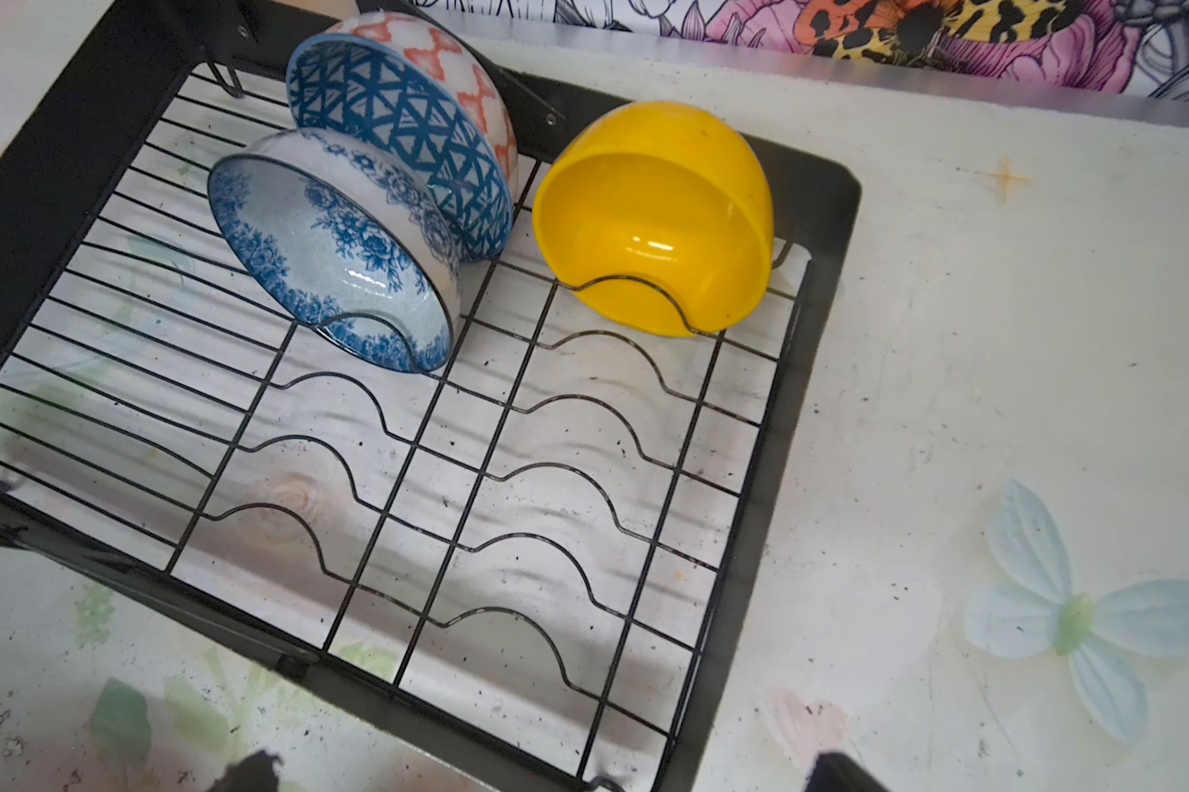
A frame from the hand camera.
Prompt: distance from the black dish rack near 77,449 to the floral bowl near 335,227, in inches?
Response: Estimated: 7.4 inches.

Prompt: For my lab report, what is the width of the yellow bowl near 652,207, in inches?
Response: Roughly 4.1 inches.

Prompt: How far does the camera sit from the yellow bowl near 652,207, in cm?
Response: The depth is 26.1 centimetres.

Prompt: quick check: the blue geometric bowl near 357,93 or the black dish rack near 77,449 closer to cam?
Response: The blue geometric bowl is the nearer one.

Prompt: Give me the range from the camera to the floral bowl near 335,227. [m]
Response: It's 0.282 metres away.

